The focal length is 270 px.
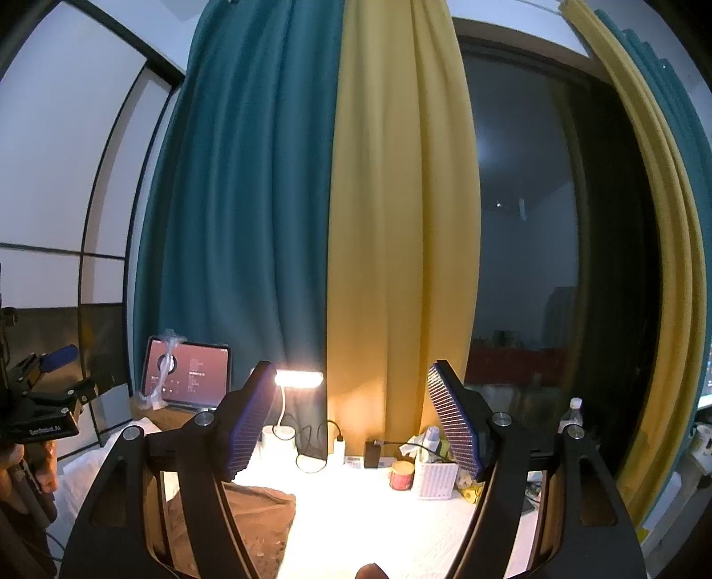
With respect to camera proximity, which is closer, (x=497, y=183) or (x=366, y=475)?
(x=366, y=475)

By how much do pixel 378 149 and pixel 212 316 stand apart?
0.59m

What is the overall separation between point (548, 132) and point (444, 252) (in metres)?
0.91

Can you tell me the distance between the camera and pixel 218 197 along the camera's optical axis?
2.110ft

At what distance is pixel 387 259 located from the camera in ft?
1.79

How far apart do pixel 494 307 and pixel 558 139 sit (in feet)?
2.70

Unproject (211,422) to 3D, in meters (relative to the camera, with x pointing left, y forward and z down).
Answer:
(0.043, 0.070, 0.041)

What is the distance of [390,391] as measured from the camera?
24.49 inches

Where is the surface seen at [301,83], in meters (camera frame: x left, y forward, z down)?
(0.131, 0.561, -0.541)

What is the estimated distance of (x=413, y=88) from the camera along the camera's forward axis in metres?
0.55

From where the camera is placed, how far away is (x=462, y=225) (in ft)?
1.67

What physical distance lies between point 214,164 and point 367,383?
0.69 metres

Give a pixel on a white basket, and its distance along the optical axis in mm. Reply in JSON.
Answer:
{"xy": [434, 479], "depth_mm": 491}

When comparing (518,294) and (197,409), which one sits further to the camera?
(518,294)

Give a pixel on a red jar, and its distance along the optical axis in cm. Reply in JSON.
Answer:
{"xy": [401, 474], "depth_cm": 53.6}

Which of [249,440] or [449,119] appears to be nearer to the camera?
[249,440]

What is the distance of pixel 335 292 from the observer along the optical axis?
0.62m

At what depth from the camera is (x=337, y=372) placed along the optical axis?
2.092 ft

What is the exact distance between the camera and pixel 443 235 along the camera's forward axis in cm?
53.6
